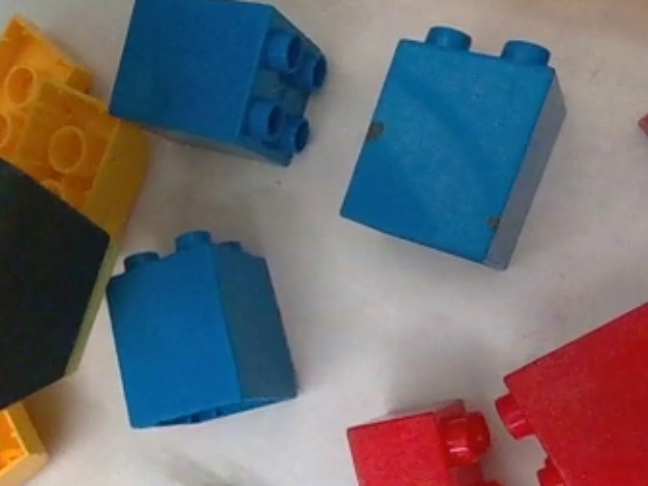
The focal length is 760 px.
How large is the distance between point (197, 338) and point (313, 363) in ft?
0.118

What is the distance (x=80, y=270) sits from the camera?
15.8 centimetres

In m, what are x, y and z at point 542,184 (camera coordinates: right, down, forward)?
(0.049, -0.013, 0.182)

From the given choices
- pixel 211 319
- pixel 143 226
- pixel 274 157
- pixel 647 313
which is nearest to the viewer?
pixel 647 313

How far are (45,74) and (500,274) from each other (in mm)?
143

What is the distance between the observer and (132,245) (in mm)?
220

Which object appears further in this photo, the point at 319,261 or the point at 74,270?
the point at 319,261

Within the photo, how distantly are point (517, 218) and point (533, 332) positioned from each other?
2.7cm

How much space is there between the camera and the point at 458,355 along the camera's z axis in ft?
0.605

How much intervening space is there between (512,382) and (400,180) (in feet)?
0.150

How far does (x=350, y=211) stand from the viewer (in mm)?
164

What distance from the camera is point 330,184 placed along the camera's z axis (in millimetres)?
200

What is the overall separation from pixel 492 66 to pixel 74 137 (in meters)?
0.115

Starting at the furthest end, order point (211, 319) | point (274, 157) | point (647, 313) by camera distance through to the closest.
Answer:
point (274, 157) → point (211, 319) → point (647, 313)

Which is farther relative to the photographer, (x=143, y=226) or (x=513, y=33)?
(x=143, y=226)

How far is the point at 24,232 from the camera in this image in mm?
140

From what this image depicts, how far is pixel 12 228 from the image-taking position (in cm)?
13.7

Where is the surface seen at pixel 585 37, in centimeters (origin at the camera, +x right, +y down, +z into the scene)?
(5.7, -4.5, 18.3)

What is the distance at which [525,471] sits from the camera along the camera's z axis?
0.176 meters

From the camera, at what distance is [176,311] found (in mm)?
177

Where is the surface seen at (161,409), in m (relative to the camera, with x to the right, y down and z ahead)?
(-0.039, 0.040, 0.177)

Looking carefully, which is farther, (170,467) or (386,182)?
(170,467)
